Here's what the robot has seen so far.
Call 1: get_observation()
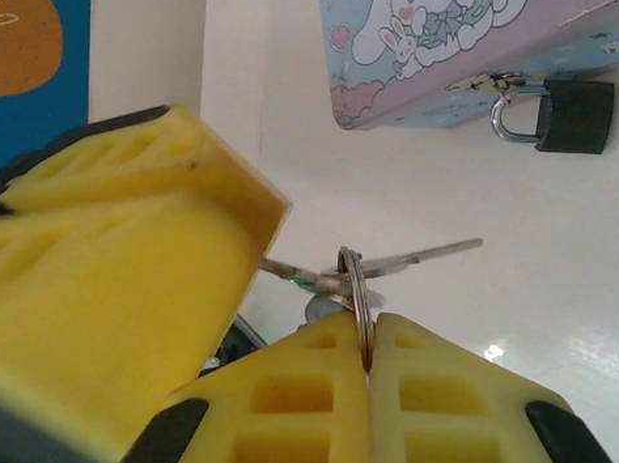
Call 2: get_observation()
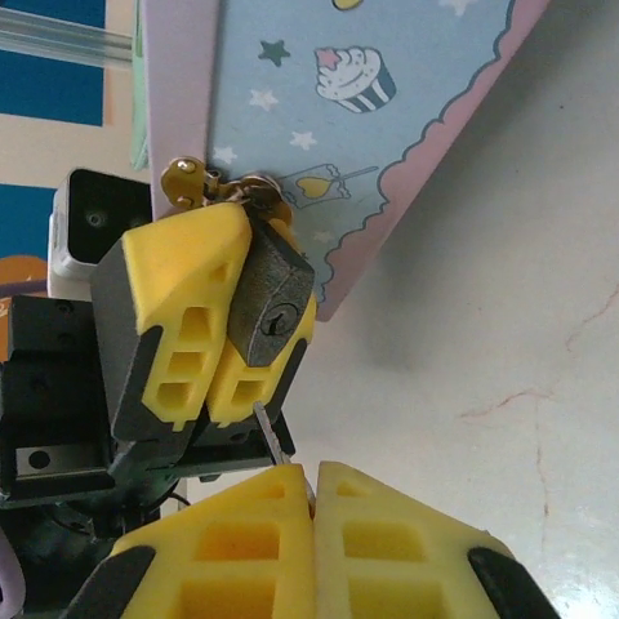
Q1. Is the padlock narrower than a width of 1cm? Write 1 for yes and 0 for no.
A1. 0

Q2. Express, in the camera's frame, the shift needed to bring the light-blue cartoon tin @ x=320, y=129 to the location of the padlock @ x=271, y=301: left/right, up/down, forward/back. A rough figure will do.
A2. left by 1cm, down by 4cm, forward by 0cm

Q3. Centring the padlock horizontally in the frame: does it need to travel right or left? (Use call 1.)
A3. left

